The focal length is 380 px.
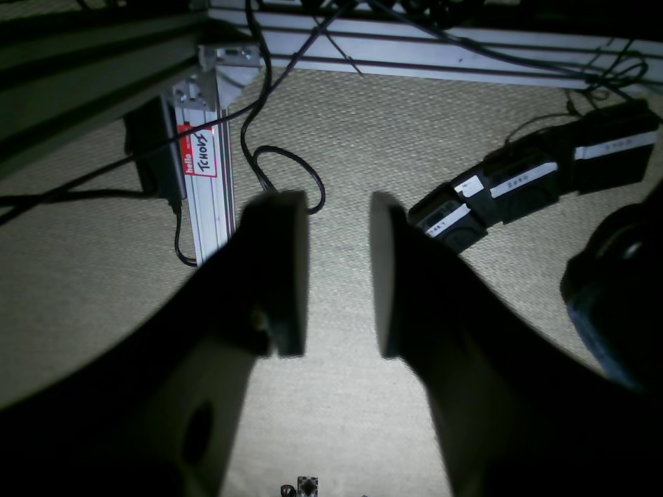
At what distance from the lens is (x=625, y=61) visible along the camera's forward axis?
0.483 metres

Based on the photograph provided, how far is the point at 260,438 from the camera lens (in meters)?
1.086

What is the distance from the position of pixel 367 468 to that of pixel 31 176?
3.761ft

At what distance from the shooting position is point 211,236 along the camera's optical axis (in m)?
0.664

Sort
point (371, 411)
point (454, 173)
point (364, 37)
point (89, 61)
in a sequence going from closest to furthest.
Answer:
point (89, 61) → point (364, 37) → point (454, 173) → point (371, 411)

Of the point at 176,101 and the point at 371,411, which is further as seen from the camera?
the point at 371,411

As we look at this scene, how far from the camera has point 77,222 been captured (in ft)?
2.451

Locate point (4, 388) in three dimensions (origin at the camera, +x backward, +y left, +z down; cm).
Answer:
(-104.0, 88.3, 37.9)

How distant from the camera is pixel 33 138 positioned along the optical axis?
0.230 meters

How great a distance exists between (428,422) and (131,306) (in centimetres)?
81.0

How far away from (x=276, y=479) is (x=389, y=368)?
0.612m

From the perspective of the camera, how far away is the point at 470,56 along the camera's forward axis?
49.5 cm

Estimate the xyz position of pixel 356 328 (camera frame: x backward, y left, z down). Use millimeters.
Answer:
(-848, -55, 177)

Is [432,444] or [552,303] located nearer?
[552,303]

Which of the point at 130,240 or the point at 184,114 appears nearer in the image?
the point at 184,114

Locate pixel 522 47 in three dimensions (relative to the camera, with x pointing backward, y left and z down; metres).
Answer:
(-0.485, -0.245, -0.258)

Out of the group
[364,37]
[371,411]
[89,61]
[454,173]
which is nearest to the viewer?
[89,61]

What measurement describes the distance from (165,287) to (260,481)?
0.770 m

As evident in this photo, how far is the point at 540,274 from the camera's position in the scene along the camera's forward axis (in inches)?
29.40

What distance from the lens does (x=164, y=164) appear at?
58.5 centimetres

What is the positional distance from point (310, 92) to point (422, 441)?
3.215 ft

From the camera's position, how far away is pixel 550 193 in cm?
61.3

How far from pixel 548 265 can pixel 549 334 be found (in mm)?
195
